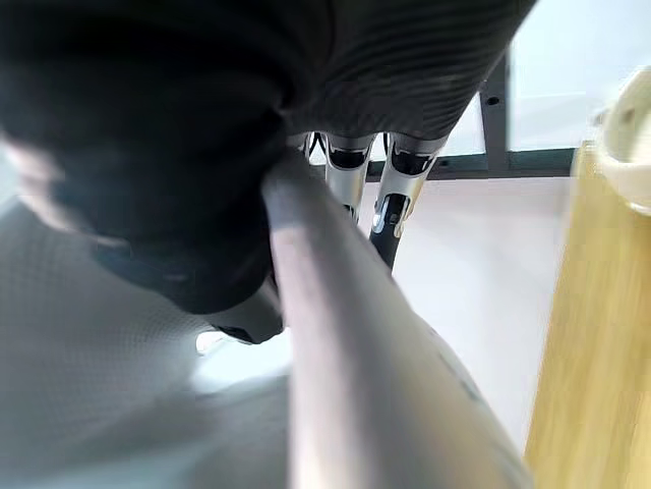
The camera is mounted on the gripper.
Measured in 3D, the distance from the spot at pixel (x=16, y=341) to the spot at pixel (x=582, y=26) is 17.0 inches.
From the camera's viewpoint, the closer of the spot at pixel (x=276, y=304) and the spot at pixel (x=408, y=184) is the spot at pixel (x=276, y=304).
The spot at pixel (x=93, y=273) sits 2.7 inches from the camera.
The spot at pixel (x=324, y=254) and the spot at pixel (x=260, y=210) sit about 0.6 inches from each other.
Of the pair the spot at pixel (x=16, y=341) and the spot at pixel (x=582, y=26), the one farther out is the spot at pixel (x=582, y=26).
Measured in 3D, the distance from the spot at pixel (x=276, y=304) to the spot at pixel (x=93, y=273) is 1.7 inches.
